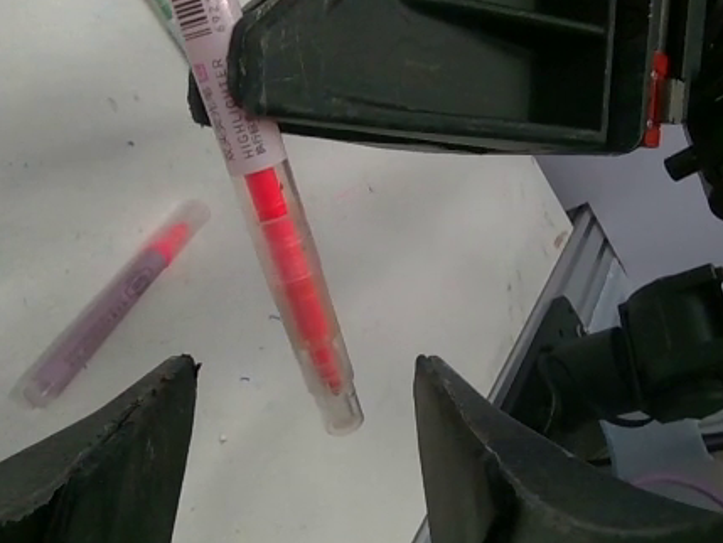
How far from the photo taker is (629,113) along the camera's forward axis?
5.29 inches

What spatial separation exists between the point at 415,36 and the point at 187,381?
0.083 meters

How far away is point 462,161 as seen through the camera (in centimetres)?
55.8

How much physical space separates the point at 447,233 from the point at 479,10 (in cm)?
37.5

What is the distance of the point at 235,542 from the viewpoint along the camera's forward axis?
26.8cm

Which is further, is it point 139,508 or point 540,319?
point 540,319

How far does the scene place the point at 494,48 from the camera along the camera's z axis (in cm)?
12.9

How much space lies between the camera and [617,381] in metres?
0.453

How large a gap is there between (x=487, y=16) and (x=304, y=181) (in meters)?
0.269

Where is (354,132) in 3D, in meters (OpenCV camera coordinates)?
(-0.001, -0.024, 0.111)

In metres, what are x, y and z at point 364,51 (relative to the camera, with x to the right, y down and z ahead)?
(0.001, -0.036, 0.107)

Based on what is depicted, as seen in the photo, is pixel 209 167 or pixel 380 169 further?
pixel 380 169

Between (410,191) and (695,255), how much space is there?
16.21 inches

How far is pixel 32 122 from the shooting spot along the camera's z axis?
26.5cm

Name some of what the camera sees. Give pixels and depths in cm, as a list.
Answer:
- pink pen (115,306): 26.0 cm

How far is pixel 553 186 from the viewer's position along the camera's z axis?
0.748 metres

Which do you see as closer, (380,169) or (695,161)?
(695,161)

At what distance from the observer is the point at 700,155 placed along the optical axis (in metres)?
0.234
